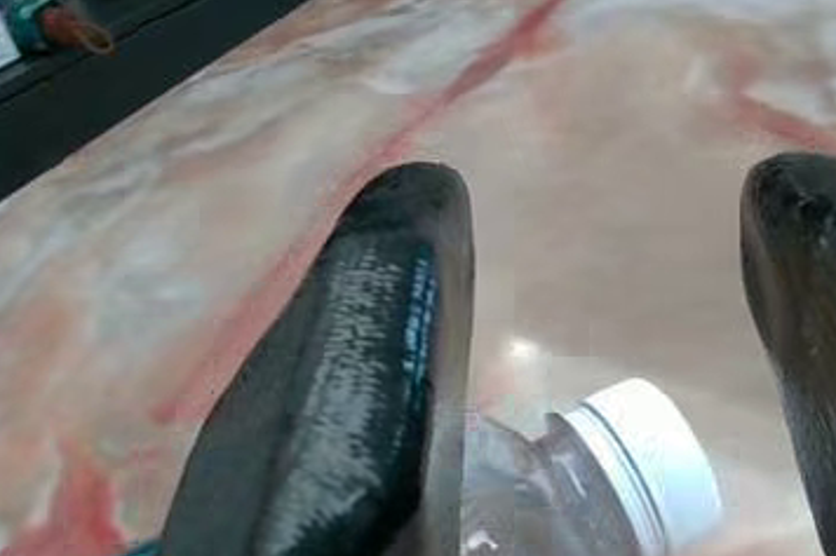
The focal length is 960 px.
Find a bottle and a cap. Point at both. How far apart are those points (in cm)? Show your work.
Bottle: at (585, 510), depth ≈ 14.3 cm
Cap: at (632, 428), depth ≈ 14.8 cm
Difference across the image ≈ 1.4 cm
Depth difference = 14.8 − 14.3 = 0.5 cm
Distance = √(difference across the image² + depth difference²) = √(1.4² + 0.5²) = 1.5 cm
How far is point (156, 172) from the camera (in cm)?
35.8
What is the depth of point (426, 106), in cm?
34.7
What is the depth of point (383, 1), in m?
0.45
